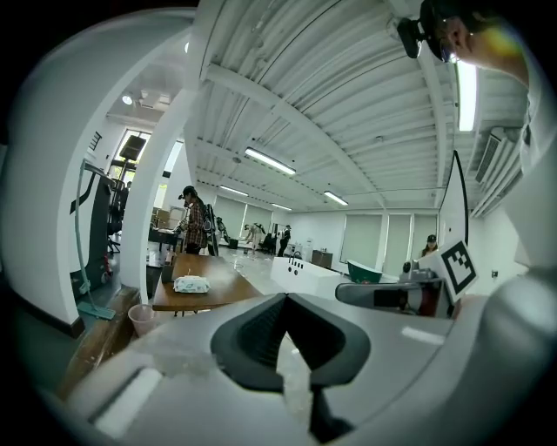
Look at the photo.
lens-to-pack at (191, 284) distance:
56 cm
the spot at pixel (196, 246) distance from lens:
169 cm
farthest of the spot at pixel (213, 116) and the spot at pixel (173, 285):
the spot at pixel (213, 116)
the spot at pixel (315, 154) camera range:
246 cm
